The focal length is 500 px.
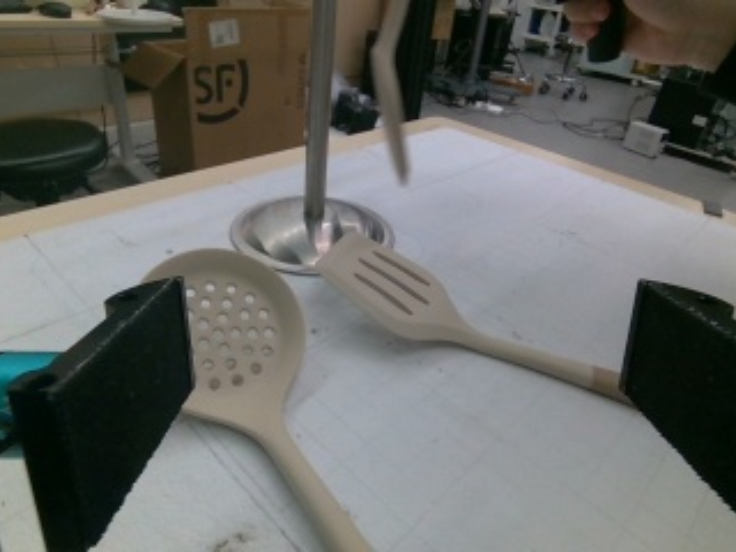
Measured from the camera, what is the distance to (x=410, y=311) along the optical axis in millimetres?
335

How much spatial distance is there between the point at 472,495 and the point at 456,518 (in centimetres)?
1.6

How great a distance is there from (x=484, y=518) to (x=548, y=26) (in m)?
5.277

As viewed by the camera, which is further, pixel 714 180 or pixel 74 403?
pixel 714 180

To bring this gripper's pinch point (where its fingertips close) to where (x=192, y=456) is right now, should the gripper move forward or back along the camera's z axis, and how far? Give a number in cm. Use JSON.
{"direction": "forward", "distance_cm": 13.9}

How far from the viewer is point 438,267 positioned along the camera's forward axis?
1.421ft

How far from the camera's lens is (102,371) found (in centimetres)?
6.5

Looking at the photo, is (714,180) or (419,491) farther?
(714,180)

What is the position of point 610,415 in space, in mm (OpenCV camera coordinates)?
(148, 85, 307)

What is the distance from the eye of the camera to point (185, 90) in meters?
1.646

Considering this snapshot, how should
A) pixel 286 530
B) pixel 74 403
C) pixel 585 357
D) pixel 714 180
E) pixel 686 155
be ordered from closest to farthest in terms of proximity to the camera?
pixel 74 403, pixel 286 530, pixel 585 357, pixel 714 180, pixel 686 155

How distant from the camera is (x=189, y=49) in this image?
1.578m

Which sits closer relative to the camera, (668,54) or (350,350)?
(350,350)

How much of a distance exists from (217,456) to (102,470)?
0.206 m

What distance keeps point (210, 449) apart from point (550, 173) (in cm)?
56.5

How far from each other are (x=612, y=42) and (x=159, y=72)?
1605mm

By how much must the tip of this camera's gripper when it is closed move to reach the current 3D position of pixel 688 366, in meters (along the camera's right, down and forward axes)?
(0.043, 0.007, -0.036)

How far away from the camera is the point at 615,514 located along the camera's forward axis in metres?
0.251

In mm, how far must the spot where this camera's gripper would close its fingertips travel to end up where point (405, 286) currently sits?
238

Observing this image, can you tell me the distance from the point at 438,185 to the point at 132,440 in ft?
1.787

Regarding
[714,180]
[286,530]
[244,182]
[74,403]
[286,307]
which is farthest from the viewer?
[714,180]

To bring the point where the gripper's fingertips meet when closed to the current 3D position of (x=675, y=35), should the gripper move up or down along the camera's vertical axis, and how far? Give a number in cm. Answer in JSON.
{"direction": "up", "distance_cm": 17.9}

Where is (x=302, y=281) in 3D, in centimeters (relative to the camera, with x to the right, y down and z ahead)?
(-5.2, 0.5, 39.5)

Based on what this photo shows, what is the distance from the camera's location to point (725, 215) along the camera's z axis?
2.066 ft

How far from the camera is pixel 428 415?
29.3 cm

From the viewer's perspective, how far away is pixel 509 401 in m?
0.308

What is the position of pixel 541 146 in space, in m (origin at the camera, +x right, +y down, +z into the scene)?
(1.003, -0.753, 2.905)
